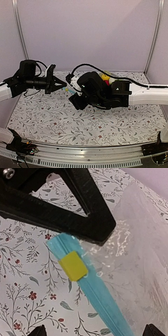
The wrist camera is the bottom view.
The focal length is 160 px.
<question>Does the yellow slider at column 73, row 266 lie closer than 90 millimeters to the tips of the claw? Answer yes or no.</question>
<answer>yes</answer>
